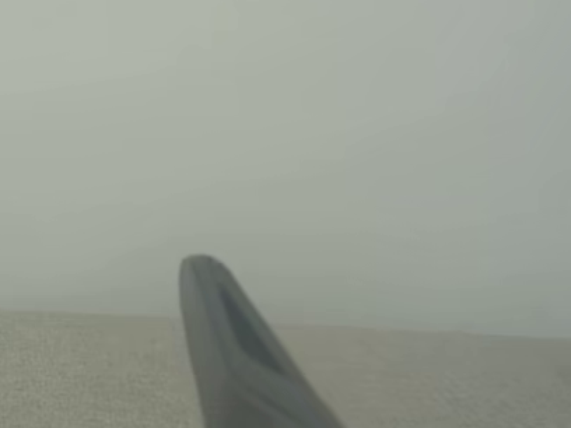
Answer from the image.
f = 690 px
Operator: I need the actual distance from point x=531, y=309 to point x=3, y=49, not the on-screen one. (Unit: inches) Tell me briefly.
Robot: About 22.9 inches.
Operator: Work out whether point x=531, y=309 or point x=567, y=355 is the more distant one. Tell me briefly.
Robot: It's point x=531, y=309.
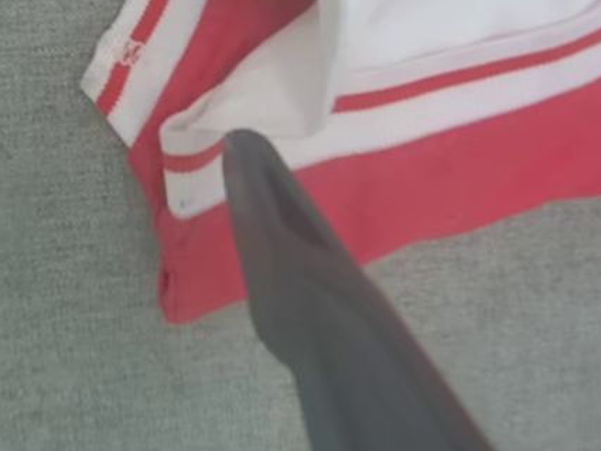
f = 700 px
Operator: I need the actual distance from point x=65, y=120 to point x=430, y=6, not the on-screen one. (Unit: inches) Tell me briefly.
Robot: About 3.0 inches.
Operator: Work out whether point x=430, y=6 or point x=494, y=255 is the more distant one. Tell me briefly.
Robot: It's point x=494, y=255.
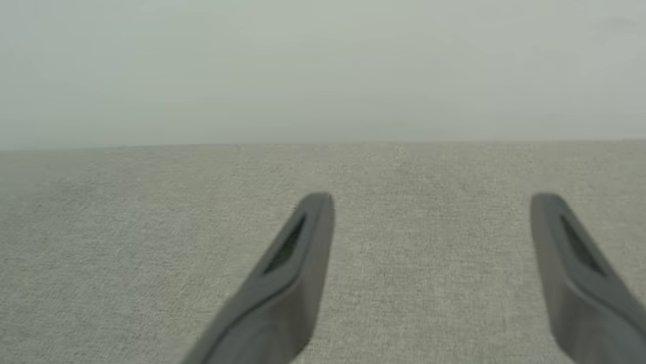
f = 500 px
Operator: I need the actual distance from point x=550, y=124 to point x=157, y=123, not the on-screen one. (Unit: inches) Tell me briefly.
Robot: About 21.8 inches.
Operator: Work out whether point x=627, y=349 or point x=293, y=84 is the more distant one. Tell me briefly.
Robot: It's point x=293, y=84.
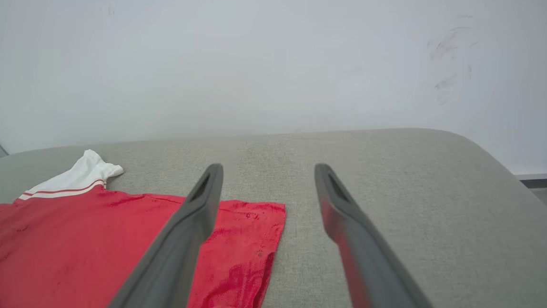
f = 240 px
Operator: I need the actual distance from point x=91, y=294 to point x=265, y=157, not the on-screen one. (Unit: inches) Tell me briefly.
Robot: About 11.1 inches.
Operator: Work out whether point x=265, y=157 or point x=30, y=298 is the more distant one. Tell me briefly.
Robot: It's point x=265, y=157.
